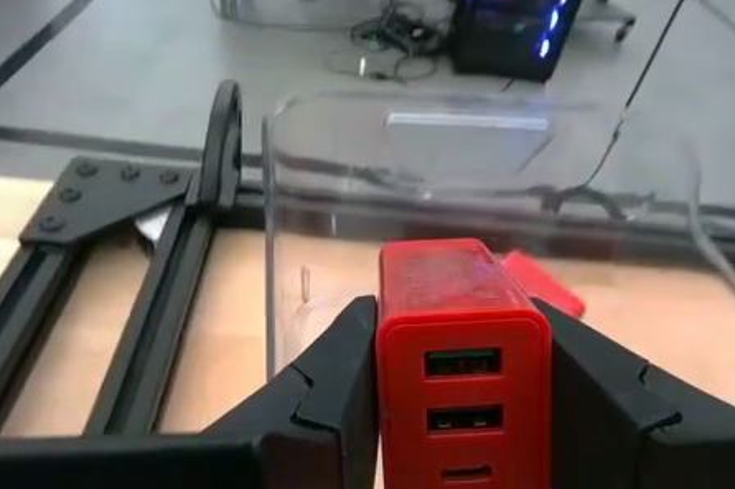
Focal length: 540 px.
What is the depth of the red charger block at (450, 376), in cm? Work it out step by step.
Physical size ≈ 2.6 cm
Edges: (378, 376), (549, 376)
Size in the image = 549 - 378 = 171 px
Depth = focal length * physical size / size in the image = 540 * 2.6 / 171 = 8.2 cm
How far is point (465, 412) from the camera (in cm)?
8.3
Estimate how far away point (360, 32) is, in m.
2.515
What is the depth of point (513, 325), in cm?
8.0
